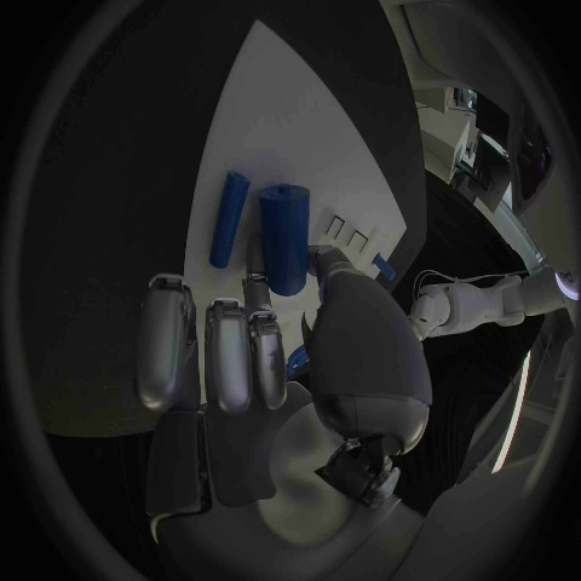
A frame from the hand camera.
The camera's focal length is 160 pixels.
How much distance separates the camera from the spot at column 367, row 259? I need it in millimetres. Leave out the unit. 252
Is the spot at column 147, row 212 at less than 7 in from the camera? Yes
